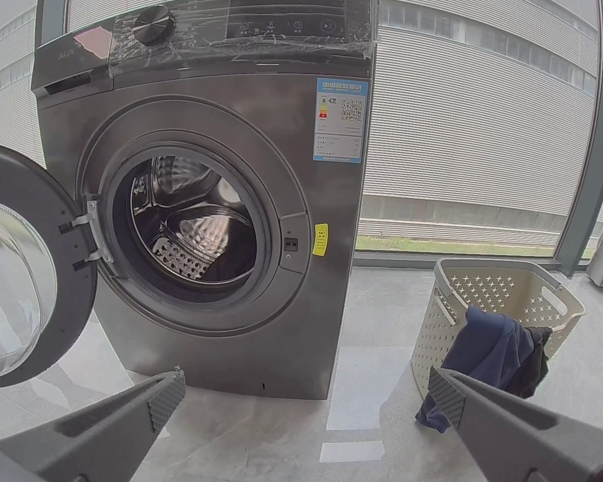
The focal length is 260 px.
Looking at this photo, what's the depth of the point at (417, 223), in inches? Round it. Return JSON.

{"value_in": 49}

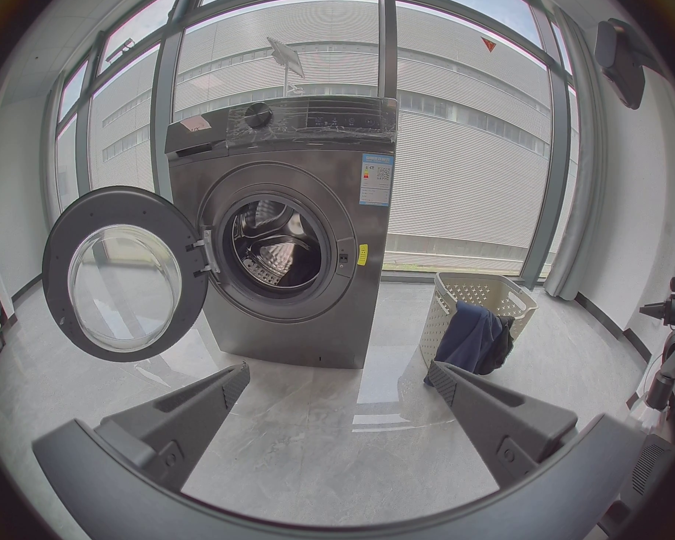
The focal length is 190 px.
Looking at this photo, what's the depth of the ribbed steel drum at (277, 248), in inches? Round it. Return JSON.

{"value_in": 30}

